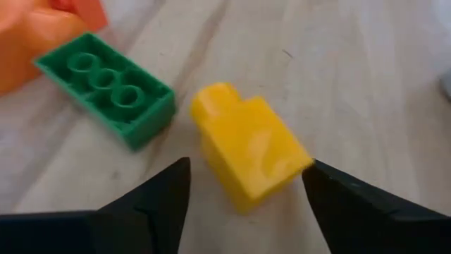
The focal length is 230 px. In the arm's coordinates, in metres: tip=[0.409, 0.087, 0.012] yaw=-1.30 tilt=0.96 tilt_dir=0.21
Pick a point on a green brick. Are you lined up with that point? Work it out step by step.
Green brick: at (106, 84)
Going straight down, the gripper lands at: (249, 167)
Error right in the picture ~ -0.073 m
Error up in the picture ~ 0.036 m
Picture right, in the arm's axes = (cos(yaw), sin(yaw)) = (cos(-1.30), sin(-1.30)) = (0.267, -0.964)
Picture up, in the arm's axes = (-sin(yaw), cos(yaw)) = (0.964, 0.267)
Move = error right * picture right + error up * picture up = -0.073 * (0.267, -0.964) + 0.036 * (0.964, 0.267) = (0.015, 0.080) m
Target = tip + move = (0.409, 0.087) + (0.015, 0.080) = (0.424, 0.167) m
Distance to move = sqrt(0.015**2 + 0.080**2) = 0.081 m
Lined up (within 0.02 m)? 0.081 >= 0.02, so no
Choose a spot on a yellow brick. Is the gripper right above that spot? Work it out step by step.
Yellow brick: at (251, 144)
Going straight down, the gripper lands at: (249, 167)
Error right in the picture ~ -0.004 m
Error up in the picture ~ -0.002 m
Picture right, in the arm's axes = (cos(yaw), sin(yaw)) = (cos(-1.30), sin(-1.30)) = (0.267, -0.964)
Picture up, in the arm's axes = (-sin(yaw), cos(yaw)) = (0.964, 0.267)
Move = error right * picture right + error up * picture up = -0.004 * (0.267, -0.964) + (-0.002) * (0.964, 0.267) = (-0.003, 0.003) m
Target = tip + move = (0.409, 0.087) + (-0.003, 0.003) = (0.406, 0.090) m
Distance to move = sqrt((-0.003)**2 + 0.003**2) = 0.004 m
Lined up (within 0.02 m)? 0.004 < 0.02, so yes
